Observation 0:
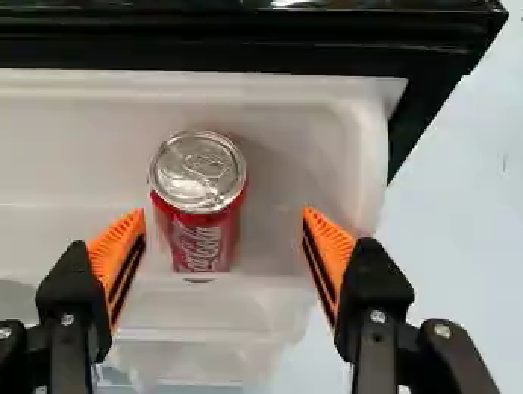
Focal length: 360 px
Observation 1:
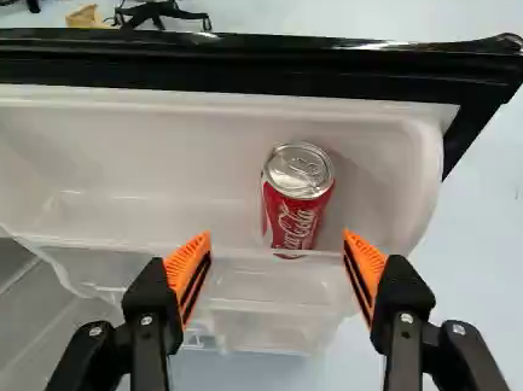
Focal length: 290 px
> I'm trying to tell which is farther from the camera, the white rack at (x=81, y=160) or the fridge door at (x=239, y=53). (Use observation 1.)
The white rack.
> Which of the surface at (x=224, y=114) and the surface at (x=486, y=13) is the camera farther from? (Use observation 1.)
The surface at (x=486, y=13).
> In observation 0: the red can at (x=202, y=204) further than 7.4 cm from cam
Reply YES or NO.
YES.
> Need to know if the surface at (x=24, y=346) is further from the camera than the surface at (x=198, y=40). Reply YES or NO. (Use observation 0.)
NO.
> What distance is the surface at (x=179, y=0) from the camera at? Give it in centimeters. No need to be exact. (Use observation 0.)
16 cm.
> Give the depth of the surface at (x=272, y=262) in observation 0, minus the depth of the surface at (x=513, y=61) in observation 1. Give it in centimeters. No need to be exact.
9 cm.
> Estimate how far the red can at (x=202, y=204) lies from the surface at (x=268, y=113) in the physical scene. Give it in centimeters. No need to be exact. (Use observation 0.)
6 cm.
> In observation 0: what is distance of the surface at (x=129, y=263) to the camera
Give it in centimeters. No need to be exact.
18 cm.
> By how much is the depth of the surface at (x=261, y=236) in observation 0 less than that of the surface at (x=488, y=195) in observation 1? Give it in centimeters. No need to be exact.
81 cm.
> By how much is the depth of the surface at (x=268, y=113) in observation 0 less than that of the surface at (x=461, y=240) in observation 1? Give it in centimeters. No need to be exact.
78 cm.
